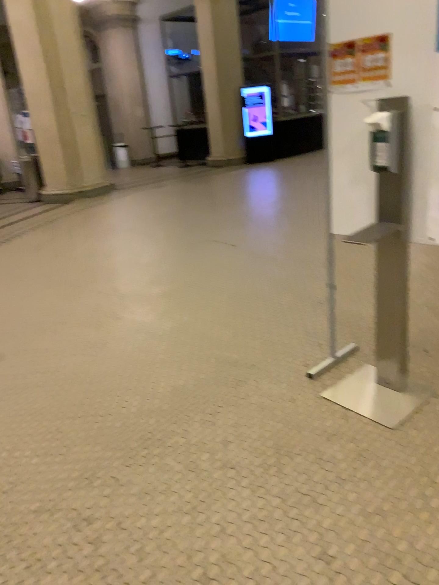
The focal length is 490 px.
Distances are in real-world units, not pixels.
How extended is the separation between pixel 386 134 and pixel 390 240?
441mm

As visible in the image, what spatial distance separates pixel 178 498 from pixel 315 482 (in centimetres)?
53

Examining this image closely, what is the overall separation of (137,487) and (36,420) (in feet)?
2.65

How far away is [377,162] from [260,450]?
1.31m

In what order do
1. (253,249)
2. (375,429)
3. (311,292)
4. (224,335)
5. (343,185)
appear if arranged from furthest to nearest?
(253,249)
(311,292)
(224,335)
(343,185)
(375,429)

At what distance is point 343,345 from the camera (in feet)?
9.37

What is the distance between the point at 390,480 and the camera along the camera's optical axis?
5.98ft

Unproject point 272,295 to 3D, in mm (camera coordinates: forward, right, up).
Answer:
(3709, 410, -66)

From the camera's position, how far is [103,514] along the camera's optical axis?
5.95 ft

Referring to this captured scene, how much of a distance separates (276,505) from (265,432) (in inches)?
17.0

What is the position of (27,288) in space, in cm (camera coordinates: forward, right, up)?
(452, -178, -2)

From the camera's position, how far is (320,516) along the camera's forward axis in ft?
5.57

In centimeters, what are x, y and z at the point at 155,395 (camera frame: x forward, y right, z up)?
(256, -33, -58)

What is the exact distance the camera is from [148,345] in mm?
3125

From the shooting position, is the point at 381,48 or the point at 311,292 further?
the point at 311,292

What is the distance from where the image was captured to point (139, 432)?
7.45 feet

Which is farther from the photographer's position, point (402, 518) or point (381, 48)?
point (381, 48)

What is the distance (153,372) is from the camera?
280cm

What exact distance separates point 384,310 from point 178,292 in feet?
6.81

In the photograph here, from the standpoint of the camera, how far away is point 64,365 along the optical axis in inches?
117

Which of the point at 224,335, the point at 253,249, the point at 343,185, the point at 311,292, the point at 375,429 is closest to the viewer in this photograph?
the point at 375,429

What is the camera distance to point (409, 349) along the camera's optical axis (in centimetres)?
274
